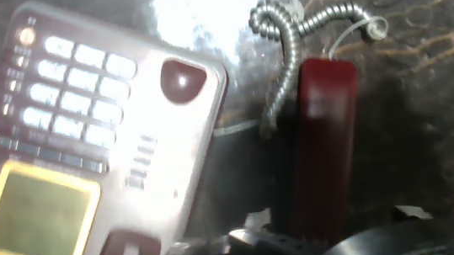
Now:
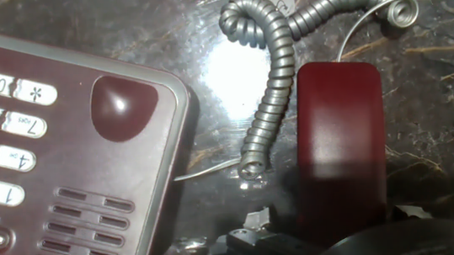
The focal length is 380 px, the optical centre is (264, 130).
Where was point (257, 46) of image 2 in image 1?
[273, 38]
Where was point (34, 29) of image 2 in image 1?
[108, 12]
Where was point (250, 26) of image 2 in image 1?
[271, 26]
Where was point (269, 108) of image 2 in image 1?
[281, 88]
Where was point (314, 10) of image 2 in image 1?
[316, 19]
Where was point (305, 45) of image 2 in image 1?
[307, 41]
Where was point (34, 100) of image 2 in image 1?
[119, 73]
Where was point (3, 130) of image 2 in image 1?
[99, 90]
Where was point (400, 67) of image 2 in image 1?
[371, 63]
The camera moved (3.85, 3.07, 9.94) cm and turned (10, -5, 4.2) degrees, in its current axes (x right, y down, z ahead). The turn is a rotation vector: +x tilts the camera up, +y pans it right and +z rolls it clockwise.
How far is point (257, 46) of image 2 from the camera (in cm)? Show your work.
In image 1: (273, 38)
Lens distortion: small
With the camera's turn undone = (273, 38) rotated by (-10, 5, -4.2) degrees = (301, 104)
Disparity in y = 104 − 46 = 58 px
Pixels from centre = 104 − 130 = -26 px
Depth = (focal length × move down − pixels from centre × move ahead) / disparity = (380 × 3.07 − (-26) × 9.94) / 58 = (1166.6 − (-258.44)) / 58 = 1425.04 / 58 = 24.6 cm
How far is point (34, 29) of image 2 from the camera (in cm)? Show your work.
In image 1: (108, 12)
Lens distortion: small
With the camera's turn undone = (108, 12) rotated by (-10, 5, -4.2) degrees = (145, 94)
Disparity in x = 145 − 34 = 111 px
Pixels from centre = 145 − 264 = -119 px
Depth = (focal length × move right − pixels from centre × move ahead) / disparity = (380 × 3.85 − (-119) × 9.94) / 111 = (1463 − (-1182.86)) / 111 = 2645.86 / 111 = 23.8 cm
